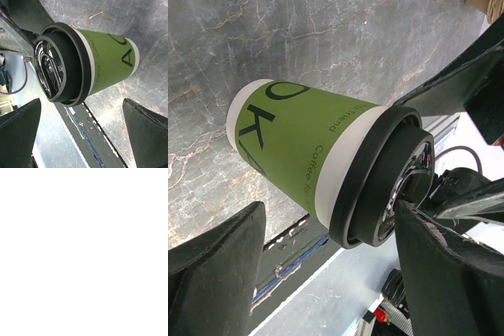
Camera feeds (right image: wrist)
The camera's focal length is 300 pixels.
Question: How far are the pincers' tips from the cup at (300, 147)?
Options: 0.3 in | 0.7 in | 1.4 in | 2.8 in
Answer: 1.4 in

